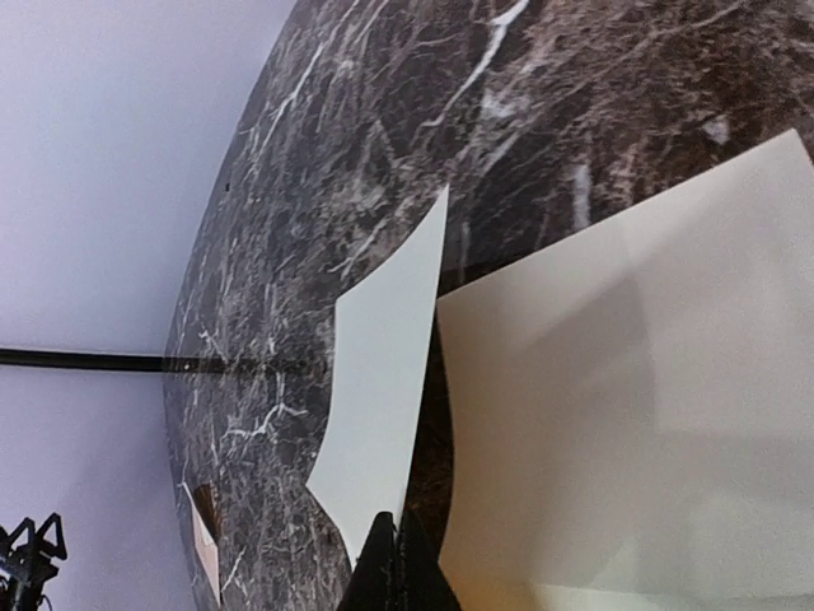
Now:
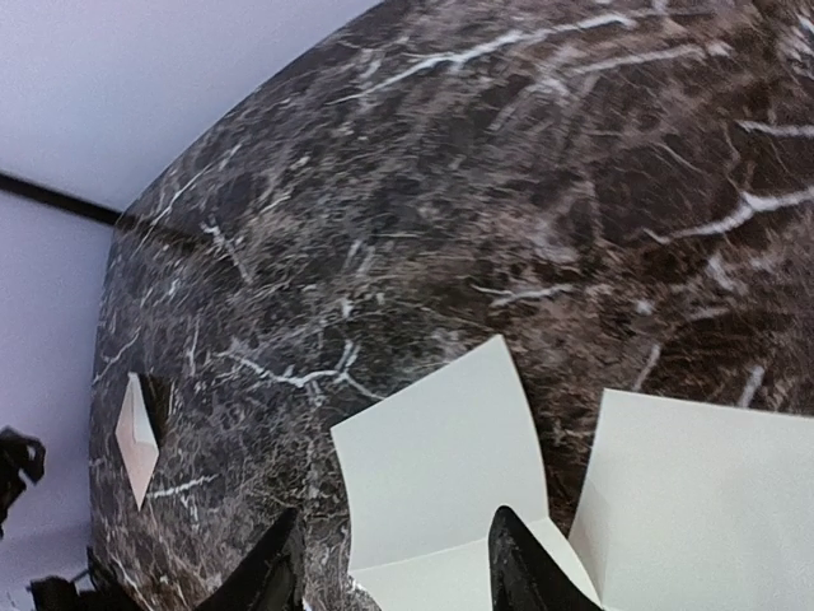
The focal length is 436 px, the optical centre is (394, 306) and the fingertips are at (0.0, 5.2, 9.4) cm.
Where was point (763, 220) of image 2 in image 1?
[518, 26]
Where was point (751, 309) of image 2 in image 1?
[540, 115]
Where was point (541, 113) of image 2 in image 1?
[341, 94]
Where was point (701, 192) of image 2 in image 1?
[456, 53]
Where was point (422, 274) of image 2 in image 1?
[301, 284]
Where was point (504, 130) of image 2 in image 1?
[323, 127]
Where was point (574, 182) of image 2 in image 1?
[368, 130]
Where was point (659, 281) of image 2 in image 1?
[446, 160]
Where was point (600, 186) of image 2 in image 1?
[385, 117]
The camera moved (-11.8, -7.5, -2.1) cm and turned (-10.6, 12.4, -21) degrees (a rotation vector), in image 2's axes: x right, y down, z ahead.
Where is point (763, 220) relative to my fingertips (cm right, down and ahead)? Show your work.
In image 1: (518, 26)
Lens distortion: large, but it mostly cancels out here
Corrected for the turn = (518, 26) rotated by (10.6, -12.4, 21) degrees = (544, -24)
Disparity in y = -24 - 220 = -244 px
Pixels from centre = -24 - 306 = -330 px
Depth = (focal length · move down - pixels from centre · move ahead) / disparity = (436 · (-7.5) - (-330) · (-2.1)) / (-244) = (-3270 - 693) / (-244) = -3963 / (-244) = 16.2 cm
Right of the camera ≈ 18.6 cm
Down from the camera ≈ -4.3 cm
From the fingertips = (right, down, depth) - fingertips = (18.6, -4.3, 16.2) - (0.0, 5.2, 9.4) = (18.6, -9.5, 6.8) cm
Between the fingers? no
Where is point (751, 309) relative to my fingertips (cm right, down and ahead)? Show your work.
In image 1: (540, 115)
Lens distortion: large, but it mostly cancels out here
Corrected for the turn = (540, 115) rotated by (10.6, -12.4, 21) degrees = (524, 80)
Disparity in y = 80 - 309 = -229 px
Pixels from centre = 80 - 306 = -226 px
Depth = (focal length · move down - pixels from centre · move ahead) / disparity = (436 · (-7.5) - (-226) · (-2.1)) / (-229) = (-3270 - 474.6) / (-229) = -3744.6 / (-229) = 16.4 cm
Right of the camera ≈ 17.4 cm
Down from the camera ≈ 0.2 cm
From the fingertips = (right, down, depth) - fingertips = (17.4, 0.2, 16.4) - (0.0, 5.2, 9.4) = (17.4, -5.0, 7.0) cm
Between the fingers? no
